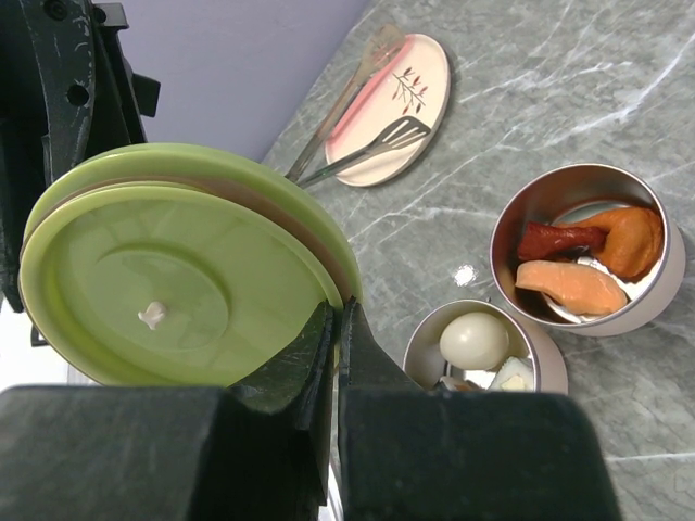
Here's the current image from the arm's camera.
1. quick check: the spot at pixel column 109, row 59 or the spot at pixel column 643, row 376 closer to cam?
The spot at pixel column 109, row 59
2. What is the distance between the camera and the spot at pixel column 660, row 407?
11.1 inches
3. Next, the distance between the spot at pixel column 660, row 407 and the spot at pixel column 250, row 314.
11.2 inches
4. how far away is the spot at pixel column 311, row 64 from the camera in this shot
28.9 inches
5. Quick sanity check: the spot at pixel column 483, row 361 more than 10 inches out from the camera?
Yep
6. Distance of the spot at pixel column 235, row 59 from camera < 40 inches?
Yep
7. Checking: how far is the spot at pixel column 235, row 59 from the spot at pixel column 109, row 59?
21.8 inches
